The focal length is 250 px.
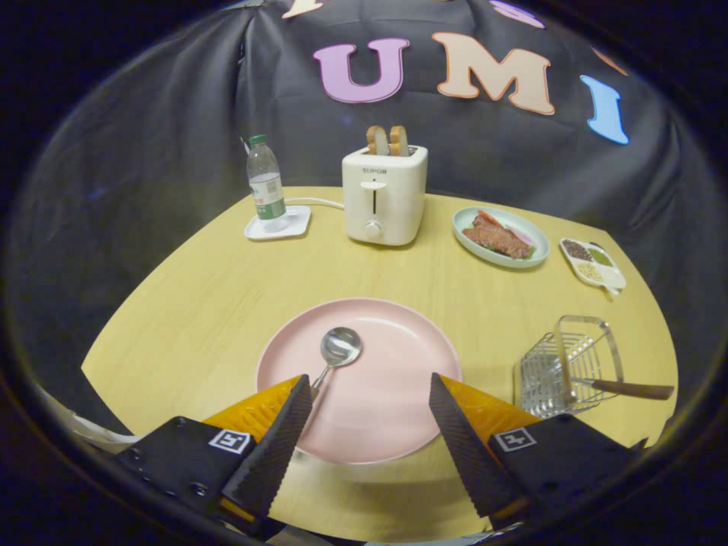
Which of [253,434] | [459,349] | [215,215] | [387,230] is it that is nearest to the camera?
[253,434]

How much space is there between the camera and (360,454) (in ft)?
0.537

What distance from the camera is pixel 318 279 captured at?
37.7 centimetres

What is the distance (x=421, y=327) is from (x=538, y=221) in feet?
1.697

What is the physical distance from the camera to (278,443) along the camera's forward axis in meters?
0.074

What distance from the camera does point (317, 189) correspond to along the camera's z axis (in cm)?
70.6

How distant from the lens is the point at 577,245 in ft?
1.311

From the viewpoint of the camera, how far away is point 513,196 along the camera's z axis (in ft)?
2.044

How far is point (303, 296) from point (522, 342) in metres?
0.310

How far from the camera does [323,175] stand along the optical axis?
771mm

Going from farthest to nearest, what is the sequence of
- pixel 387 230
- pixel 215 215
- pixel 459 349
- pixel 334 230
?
pixel 215 215 → pixel 334 230 → pixel 387 230 → pixel 459 349

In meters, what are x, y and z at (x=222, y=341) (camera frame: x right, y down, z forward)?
(-0.193, 0.103, 0.285)

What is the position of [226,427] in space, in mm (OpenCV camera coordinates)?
(-60, 73, 72)

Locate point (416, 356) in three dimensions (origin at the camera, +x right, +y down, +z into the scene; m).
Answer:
(0.058, 0.106, 0.256)

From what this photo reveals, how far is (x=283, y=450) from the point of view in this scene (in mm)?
77

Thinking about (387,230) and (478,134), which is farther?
(478,134)

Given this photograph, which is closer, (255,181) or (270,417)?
(270,417)

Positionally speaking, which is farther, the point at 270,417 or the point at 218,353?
the point at 218,353

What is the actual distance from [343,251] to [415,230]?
13.7 cm

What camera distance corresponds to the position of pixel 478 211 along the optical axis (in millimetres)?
480

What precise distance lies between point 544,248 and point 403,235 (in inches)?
11.27

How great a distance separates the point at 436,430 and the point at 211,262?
48.2cm

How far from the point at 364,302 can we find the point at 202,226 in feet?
2.616
